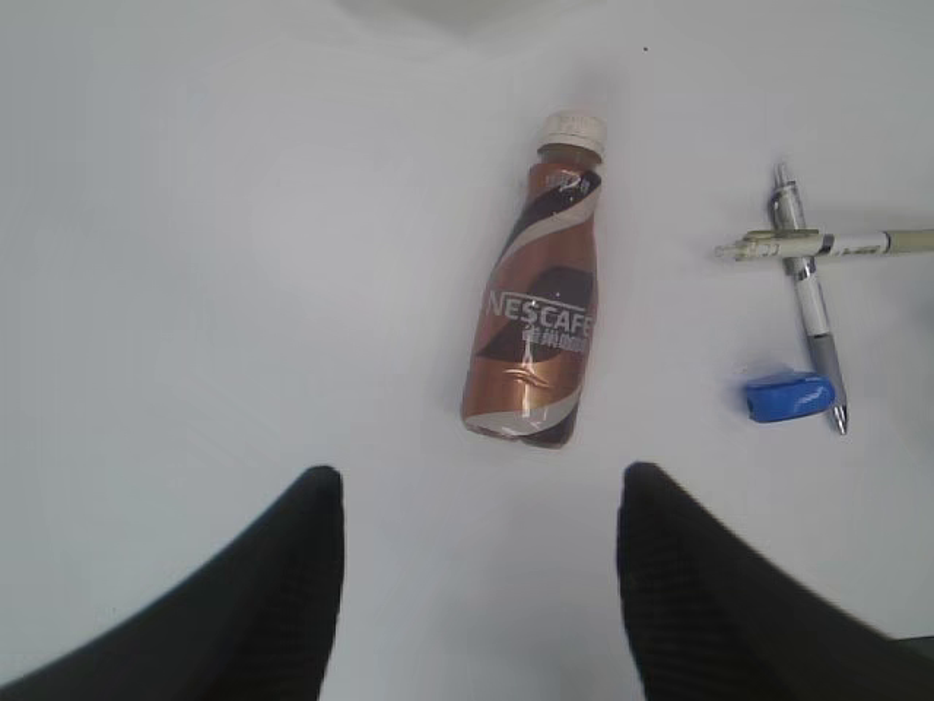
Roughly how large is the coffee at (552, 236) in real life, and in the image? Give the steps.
Actual span ≈ 16.2 cm
Opposite edges: (513, 440), (576, 115)
Apparent span = √((576 − 513)² + (440 − 115)²) = 331 px
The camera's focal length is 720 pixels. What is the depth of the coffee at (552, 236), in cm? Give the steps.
Depth = focal length × actual span ÷ apparent span = 720 × 16.2 ÷ 331 = 35.2 cm
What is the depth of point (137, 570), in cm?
38.6
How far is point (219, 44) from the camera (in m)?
0.392
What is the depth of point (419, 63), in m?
0.393
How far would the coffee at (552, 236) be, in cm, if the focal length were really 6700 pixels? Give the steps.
Depth = focal length × actual span ÷ apparent span = 6700 × 16.2 ÷ 331 = 327.9 cm
